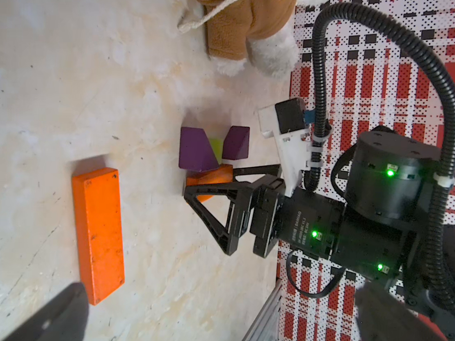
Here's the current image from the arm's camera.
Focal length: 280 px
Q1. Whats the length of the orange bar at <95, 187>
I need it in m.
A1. 0.091 m

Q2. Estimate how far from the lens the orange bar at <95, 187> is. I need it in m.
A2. 0.192 m

